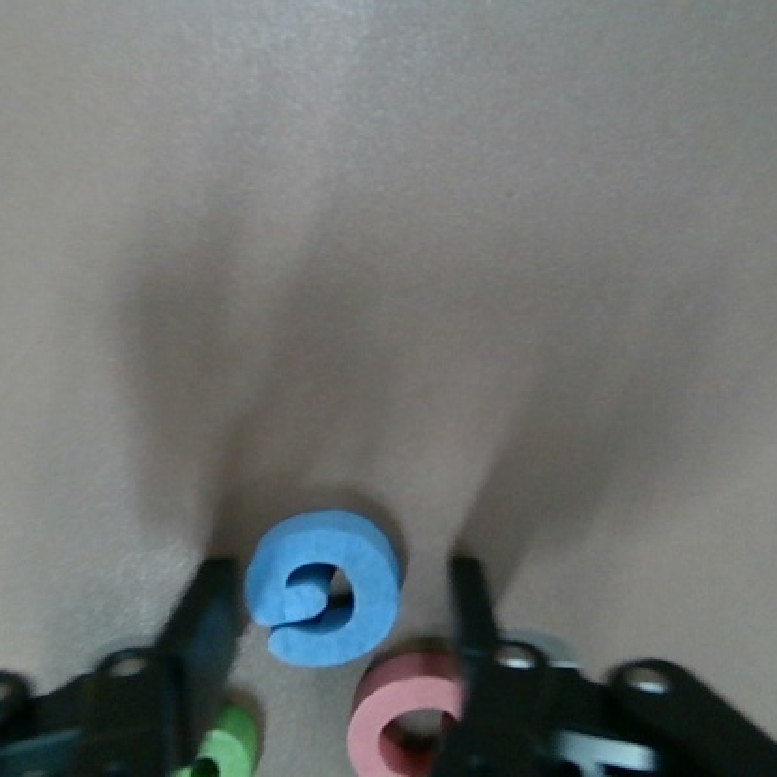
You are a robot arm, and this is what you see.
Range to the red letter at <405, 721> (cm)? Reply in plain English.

Around 16.1 cm.

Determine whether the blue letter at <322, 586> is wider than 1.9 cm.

yes

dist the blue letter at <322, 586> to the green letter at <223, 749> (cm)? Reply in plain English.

4.5 cm

